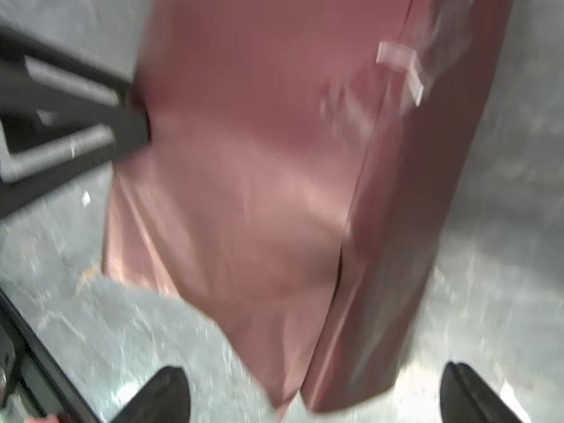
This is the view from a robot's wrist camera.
The left-right offset of the tape strip near column 400, row 64 with respect to the end effector is 25 mm to the right.
Counting only the direction the gripper points, the tape strip near column 400, row 64 is ahead of the jaw tips by 50 mm.
In the wrist view, the vertical jog that puts the tool tip in line with the tape strip near column 400, row 64 is 64 mm up.
